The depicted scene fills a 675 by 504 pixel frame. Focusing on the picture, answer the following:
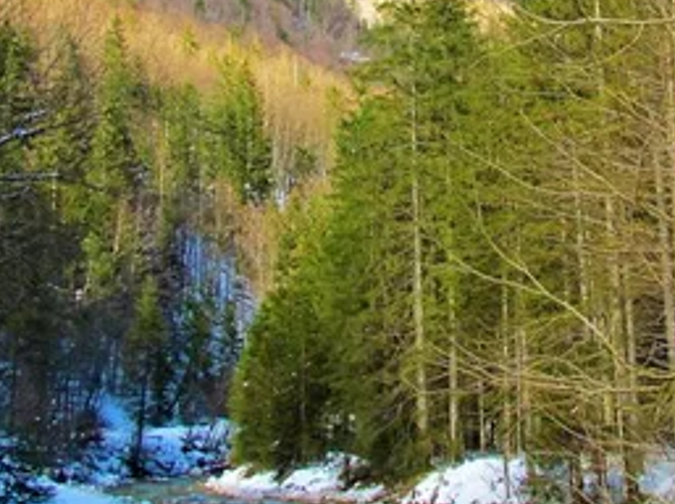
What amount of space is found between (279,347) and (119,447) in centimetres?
1307

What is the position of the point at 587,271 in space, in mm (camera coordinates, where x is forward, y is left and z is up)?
(8211, -2117, -157)

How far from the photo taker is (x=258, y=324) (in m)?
35.8

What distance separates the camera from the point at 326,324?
96.4ft

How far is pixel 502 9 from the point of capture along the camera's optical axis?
418cm

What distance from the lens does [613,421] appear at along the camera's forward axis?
221 inches

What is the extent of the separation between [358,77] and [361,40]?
1362 mm

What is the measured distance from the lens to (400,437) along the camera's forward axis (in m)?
25.6

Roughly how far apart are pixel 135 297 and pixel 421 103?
27.4 m

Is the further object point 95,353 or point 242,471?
point 95,353

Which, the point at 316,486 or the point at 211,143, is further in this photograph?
the point at 211,143

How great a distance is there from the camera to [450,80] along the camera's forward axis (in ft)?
77.4

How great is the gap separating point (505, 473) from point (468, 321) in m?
3.01

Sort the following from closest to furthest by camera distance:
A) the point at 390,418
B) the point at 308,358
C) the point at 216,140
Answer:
the point at 390,418 → the point at 308,358 → the point at 216,140

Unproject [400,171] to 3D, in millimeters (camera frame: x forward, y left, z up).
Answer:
(24278, -1597, 2033)

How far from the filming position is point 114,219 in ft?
183

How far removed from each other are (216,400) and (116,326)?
408 inches

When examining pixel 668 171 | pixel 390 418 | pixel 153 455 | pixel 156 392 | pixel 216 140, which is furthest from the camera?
pixel 216 140

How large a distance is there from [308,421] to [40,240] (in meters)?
20.6

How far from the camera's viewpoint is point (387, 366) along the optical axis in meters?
23.5

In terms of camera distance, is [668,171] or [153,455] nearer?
[668,171]

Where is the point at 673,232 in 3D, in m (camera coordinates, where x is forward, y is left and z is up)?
(3.60, -1.26, 0.08)

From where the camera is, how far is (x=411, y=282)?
2465cm
